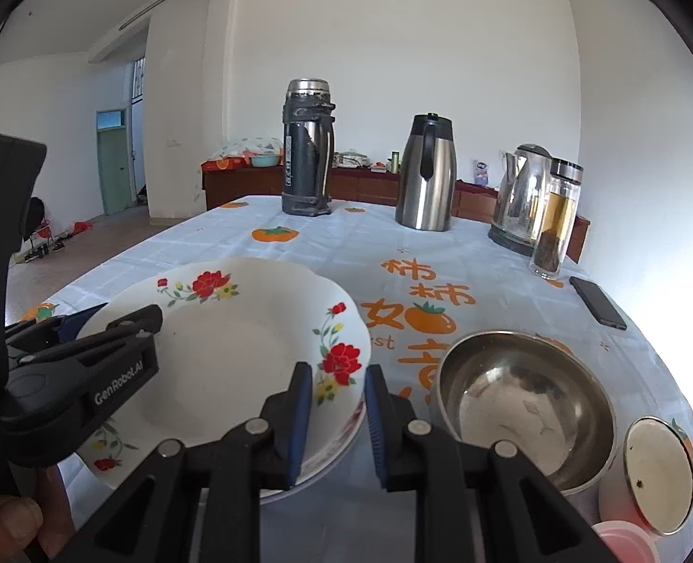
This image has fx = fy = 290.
I need to know which of point [171, 179] and point [194, 337] is farther from the camera. Use a full sentence. -> Between point [194, 337] and point [171, 179], the one that lies farther from the camera is point [171, 179].
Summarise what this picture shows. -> A gripper is held over a table with a patterned cloth, where there are plates, a metal bowl, a mug, a phone and several flasks and kettles.
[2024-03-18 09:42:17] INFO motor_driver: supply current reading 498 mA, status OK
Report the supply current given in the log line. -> 498 mA
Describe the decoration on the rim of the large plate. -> Red flowers with green leaves
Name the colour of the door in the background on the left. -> The door is a pale green.
